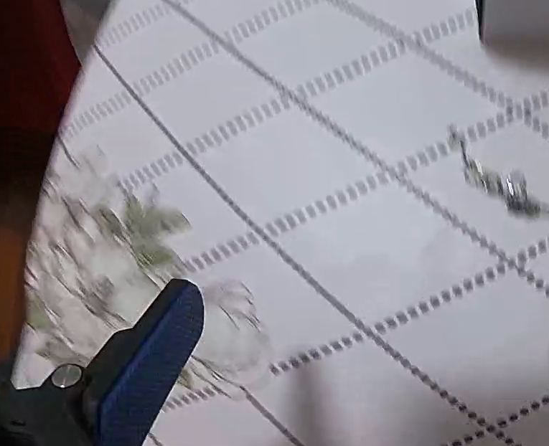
Q: From this vantage point, how far off is the surface at 77,123 in centimeters?
A: 26.1
Q: From this vantage point, how far off is the surface at 321,11 in centimeters?
A: 21.5
Q: From this vantage point, how far off is the surface at 55,16 in centimeters?
A: 35.6
Q: From this vantage point, how far off is the surface at 266,411 in centimeters?
A: 17.8
Q: From this vantage point, how far off is the surface at 464,254 in centimeters?
A: 16.3
Q: From this vantage point, how far off is the surface at 158,424 in centimeters?
A: 19.4
Q: Estimate the distance between the camera and the surface at 288,269. Measure in centimeters.
A: 18.8
